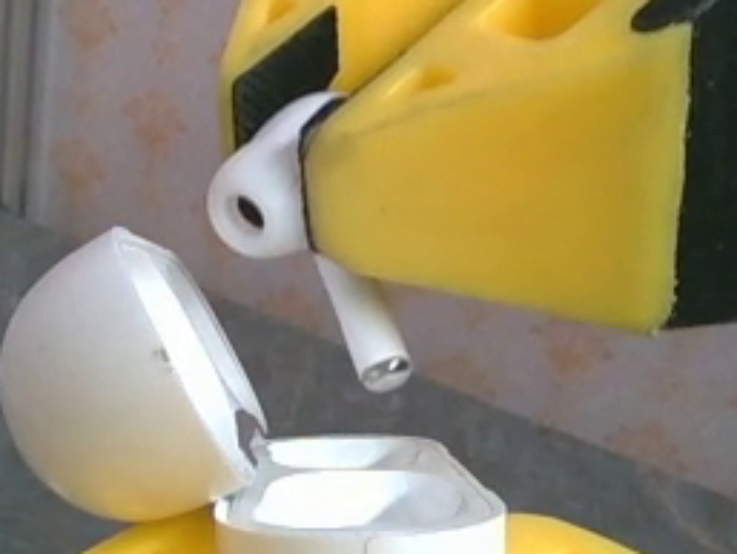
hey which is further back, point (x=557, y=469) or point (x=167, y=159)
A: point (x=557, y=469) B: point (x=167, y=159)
B
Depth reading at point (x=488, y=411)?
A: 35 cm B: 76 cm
B
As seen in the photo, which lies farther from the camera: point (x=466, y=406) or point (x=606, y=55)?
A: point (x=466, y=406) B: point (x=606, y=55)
A
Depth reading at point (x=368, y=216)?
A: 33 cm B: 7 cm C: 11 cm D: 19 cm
C
